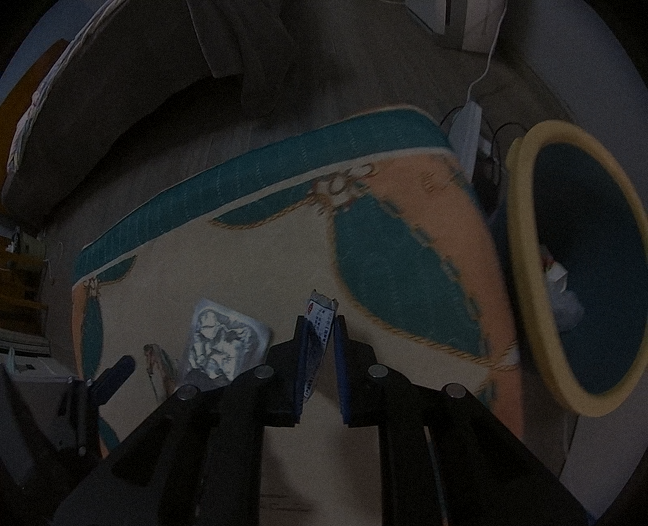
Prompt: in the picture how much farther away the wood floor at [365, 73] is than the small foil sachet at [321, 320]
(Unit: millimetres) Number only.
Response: 389

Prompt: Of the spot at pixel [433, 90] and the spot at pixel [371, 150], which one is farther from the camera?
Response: spot at pixel [433, 90]

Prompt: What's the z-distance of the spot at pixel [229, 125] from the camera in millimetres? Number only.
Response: 556

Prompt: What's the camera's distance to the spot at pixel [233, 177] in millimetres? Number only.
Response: 190

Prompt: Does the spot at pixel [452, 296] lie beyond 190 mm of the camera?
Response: No.

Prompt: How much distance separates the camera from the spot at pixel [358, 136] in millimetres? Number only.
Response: 175

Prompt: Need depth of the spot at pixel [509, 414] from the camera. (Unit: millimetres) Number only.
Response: 111

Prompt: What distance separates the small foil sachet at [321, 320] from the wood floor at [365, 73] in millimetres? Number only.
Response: 678

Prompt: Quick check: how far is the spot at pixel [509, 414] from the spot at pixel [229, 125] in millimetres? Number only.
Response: 749

